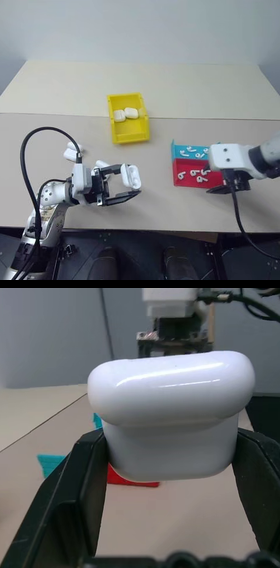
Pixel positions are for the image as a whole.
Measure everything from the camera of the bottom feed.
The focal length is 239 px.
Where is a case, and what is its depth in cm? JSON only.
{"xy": [170, 413], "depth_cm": 7.1}
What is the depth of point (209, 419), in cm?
7.4
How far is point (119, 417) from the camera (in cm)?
7.3
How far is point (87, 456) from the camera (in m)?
0.074
